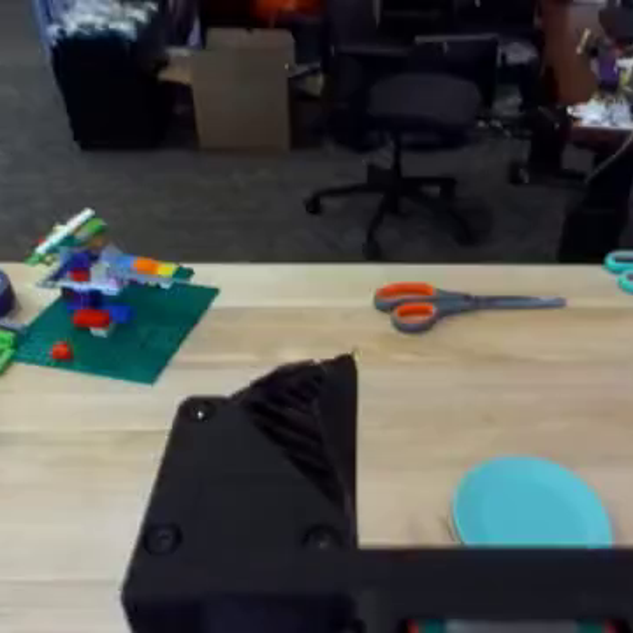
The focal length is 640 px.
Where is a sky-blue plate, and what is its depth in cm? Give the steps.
Location: (524, 503)
Edges: (454, 502), (598, 502)
Size in pixels = 598 - 454 = 144 px
True size ≈ 11.0 cm
Depth = focal length · true size / size in pixels = 640 · 11.0 / 144 = 48.9 cm
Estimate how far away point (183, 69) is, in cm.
331.1
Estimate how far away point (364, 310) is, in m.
0.69
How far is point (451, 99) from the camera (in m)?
2.36
